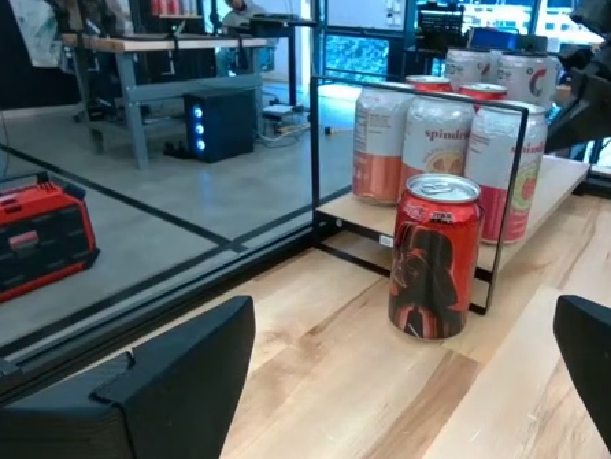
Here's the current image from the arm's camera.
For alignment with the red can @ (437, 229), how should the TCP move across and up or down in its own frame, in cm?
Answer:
right 3.9cm / down 4.4cm
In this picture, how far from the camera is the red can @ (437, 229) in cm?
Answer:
30.5cm
